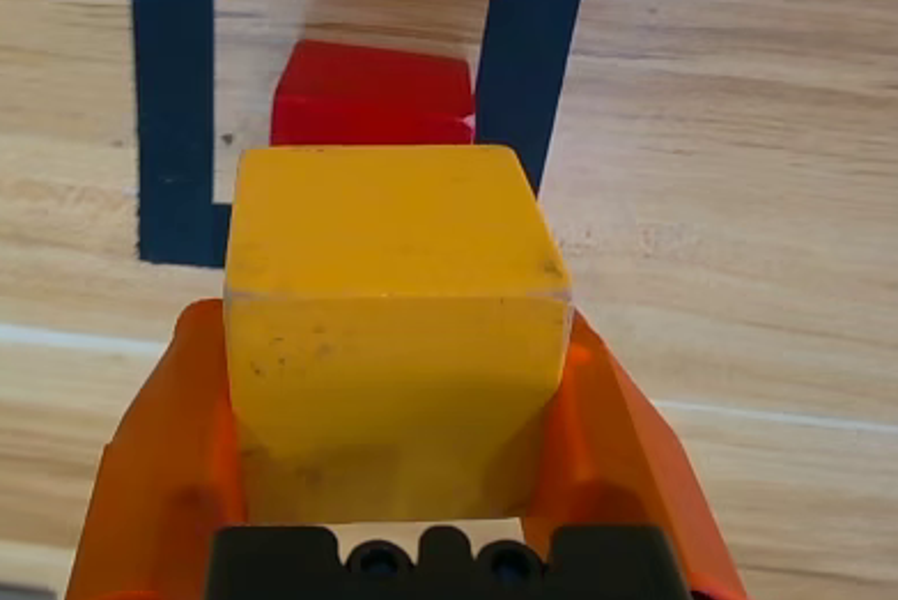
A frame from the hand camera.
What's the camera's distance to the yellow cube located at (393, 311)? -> 10.8 cm
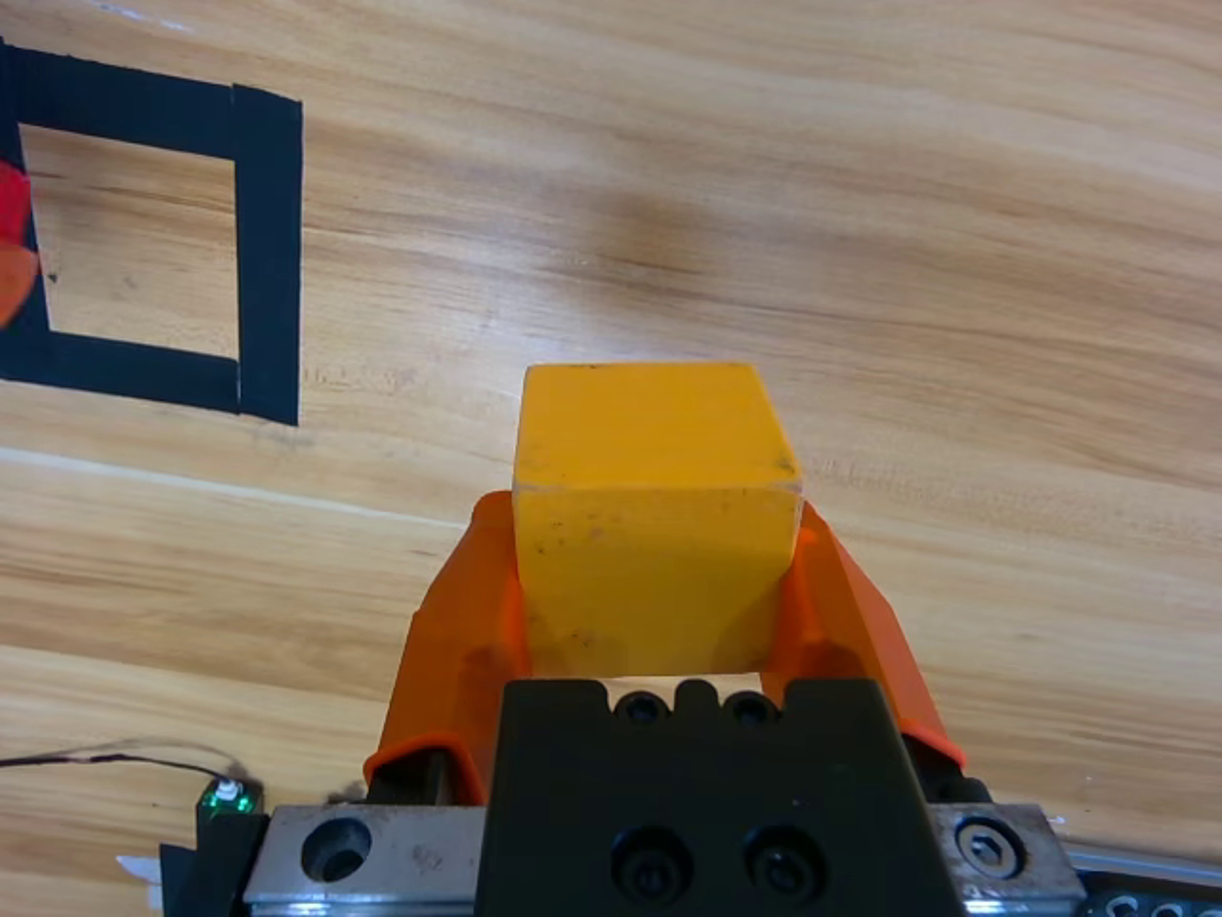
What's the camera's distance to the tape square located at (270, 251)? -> 23.2 cm
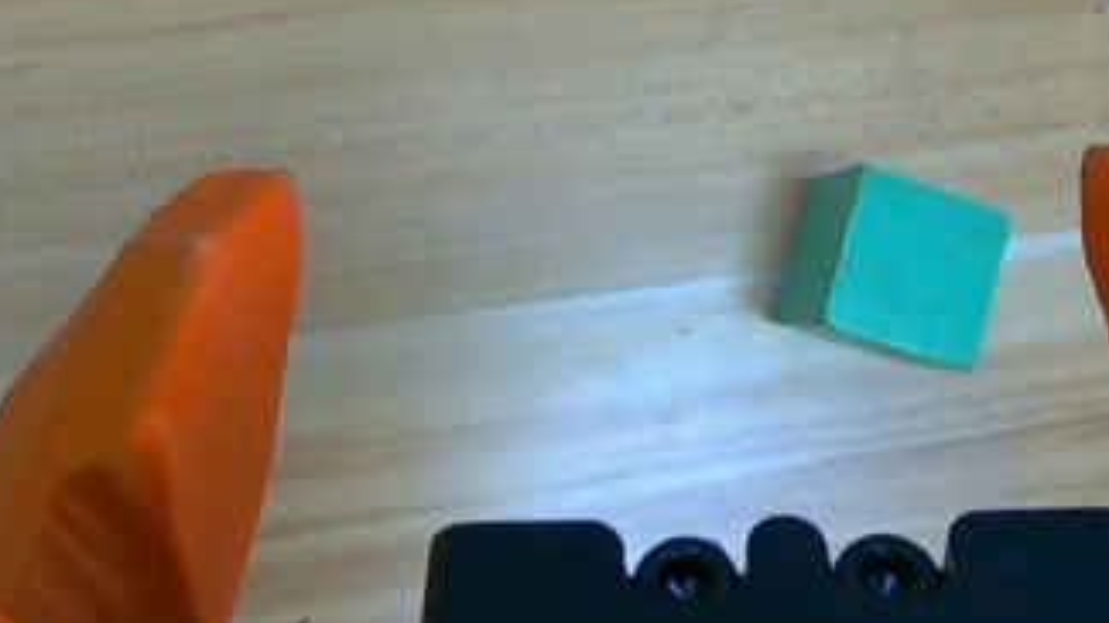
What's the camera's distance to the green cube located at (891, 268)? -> 32.0 cm
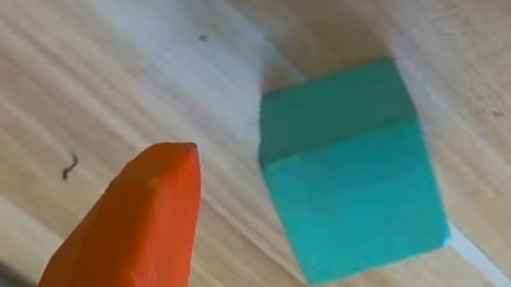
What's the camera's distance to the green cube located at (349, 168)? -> 16.9 cm
